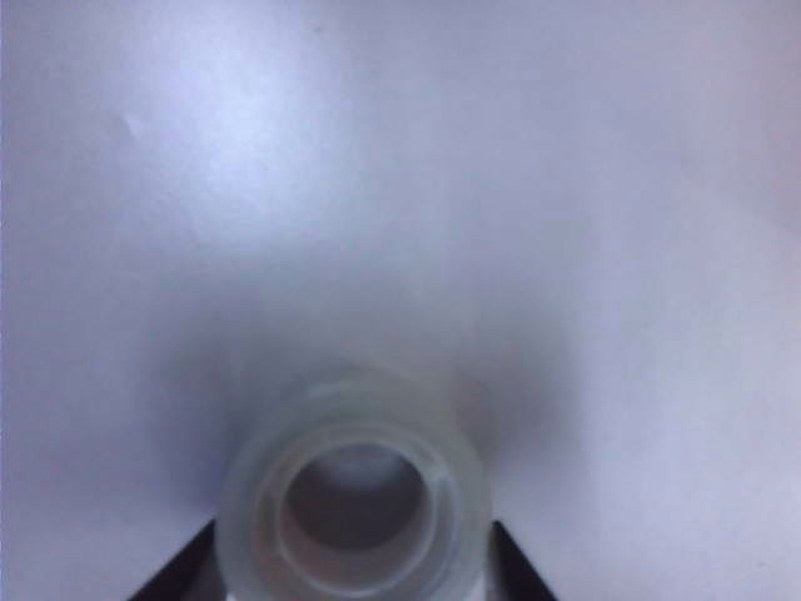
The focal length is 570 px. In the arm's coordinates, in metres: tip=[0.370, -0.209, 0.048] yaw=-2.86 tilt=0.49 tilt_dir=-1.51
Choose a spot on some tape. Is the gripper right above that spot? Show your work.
Tape: pixel (354, 501)
Spot straight below the gripper: (353, 500)
Gap right in the image ≈ 0.000 m
Gap up in the image ≈ 0.000 m
Image right, in the arm's axes = (cos(yaw), sin(yaw)) = (cos(-2.86), sin(-2.86)) = (-0.961, -0.278)
Image up, in the arm's axes = (-sin(yaw), cos(yaw)) = (0.278, -0.961)
Move = gap right · image right + gap up · image up = 0.000 · (-0.961, -0.278) + 0.000 · (0.278, -0.961) = (0.000, 0.000) m
Goal = tip + move = (0.370, -0.209) + (0.000, 0.000) = (0.370, -0.209) m
Length of the move = √(0.000² + 0.000²) = 0.000 m
Lined up (within 0.02 m)? 0.000 < 0.02, so yes
